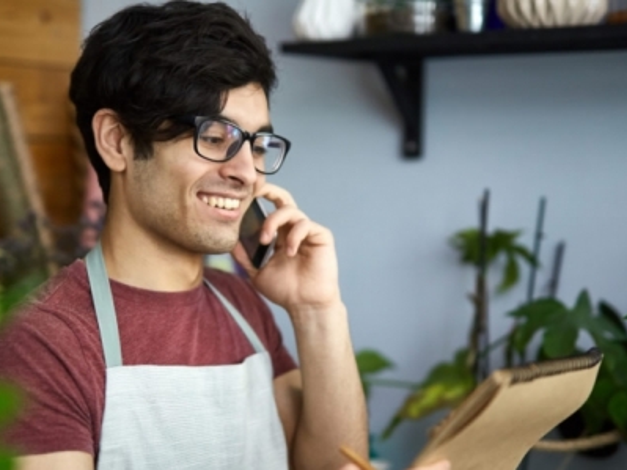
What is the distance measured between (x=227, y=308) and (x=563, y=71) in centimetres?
77

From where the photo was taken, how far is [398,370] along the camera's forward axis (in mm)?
2272

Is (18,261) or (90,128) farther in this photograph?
(18,261)

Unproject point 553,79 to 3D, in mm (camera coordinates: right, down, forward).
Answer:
(421, -273, 2038)

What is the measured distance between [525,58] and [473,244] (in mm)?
344

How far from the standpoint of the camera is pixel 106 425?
1403mm

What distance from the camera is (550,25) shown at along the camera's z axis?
5.85 feet

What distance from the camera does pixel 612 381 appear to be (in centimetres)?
171

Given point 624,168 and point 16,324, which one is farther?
point 624,168

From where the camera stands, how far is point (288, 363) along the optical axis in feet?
5.62

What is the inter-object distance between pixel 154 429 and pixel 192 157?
35cm

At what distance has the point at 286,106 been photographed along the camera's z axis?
243cm

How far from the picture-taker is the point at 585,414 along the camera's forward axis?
1.78 m

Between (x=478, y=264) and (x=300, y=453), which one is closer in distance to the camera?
(x=300, y=453)

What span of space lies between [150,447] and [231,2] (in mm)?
1196

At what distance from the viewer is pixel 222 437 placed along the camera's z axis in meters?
1.52

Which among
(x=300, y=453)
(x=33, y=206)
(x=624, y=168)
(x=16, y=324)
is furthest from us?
(x=33, y=206)

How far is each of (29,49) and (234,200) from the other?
1.24 meters

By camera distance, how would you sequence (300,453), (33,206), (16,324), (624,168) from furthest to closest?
(33,206)
(624,168)
(300,453)
(16,324)

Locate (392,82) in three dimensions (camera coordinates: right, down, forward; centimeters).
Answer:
(14, -28, 213)

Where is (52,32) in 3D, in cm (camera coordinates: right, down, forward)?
(-60, -47, 266)

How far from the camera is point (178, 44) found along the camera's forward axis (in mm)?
1496

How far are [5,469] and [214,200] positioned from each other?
3.58ft
